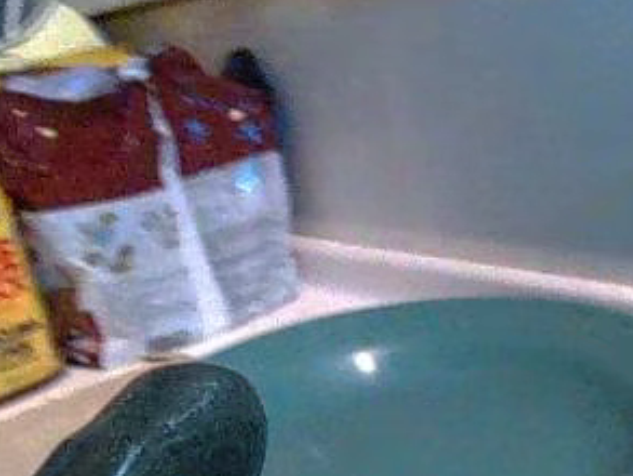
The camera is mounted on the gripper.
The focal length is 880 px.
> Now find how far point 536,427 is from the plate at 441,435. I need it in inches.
1.5 in
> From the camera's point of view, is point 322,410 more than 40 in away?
no
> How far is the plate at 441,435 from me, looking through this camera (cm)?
34.7 cm
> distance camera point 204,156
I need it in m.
0.534 m
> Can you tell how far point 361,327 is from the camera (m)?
0.424 m
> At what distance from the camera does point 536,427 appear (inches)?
13.1 in
